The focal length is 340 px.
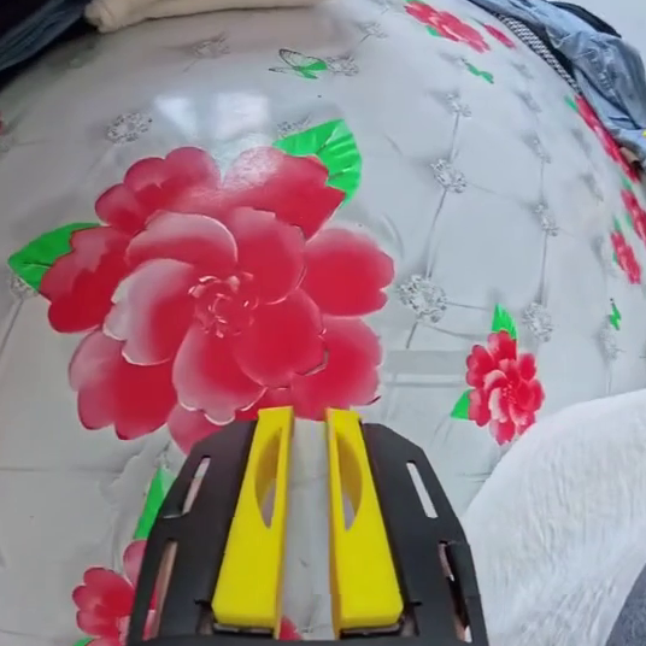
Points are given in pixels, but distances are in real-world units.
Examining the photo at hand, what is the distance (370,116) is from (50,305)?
0.31 meters

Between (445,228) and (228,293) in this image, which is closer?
(228,293)

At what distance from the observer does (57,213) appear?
0.20 m

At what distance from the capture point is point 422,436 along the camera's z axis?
0.739 ft

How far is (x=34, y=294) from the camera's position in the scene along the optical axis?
184 millimetres

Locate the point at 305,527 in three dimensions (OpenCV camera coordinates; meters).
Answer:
(-0.011, 0.128, 0.188)

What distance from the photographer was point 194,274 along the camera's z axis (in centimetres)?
21.5

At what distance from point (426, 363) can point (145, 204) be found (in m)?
0.23

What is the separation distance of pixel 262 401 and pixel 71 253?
17.0 cm

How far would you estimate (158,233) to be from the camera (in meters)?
0.22

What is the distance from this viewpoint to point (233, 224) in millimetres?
232

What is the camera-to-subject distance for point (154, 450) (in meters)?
0.18

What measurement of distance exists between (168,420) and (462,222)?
28.3cm

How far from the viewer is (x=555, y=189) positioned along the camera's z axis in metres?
0.37

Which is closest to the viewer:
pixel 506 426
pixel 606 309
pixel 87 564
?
pixel 87 564

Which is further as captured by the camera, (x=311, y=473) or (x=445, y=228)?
(x=445, y=228)

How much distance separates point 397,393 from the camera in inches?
9.00

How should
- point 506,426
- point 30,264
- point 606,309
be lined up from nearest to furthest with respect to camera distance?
1. point 30,264
2. point 506,426
3. point 606,309

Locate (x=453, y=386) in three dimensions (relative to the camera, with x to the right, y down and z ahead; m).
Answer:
(0.099, 0.044, 0.242)

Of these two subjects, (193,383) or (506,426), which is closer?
(193,383)

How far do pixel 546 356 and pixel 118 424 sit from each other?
353 mm

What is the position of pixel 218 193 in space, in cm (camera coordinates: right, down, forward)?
(-7.3, -9.6, 23.6)

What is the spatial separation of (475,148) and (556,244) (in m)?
0.14
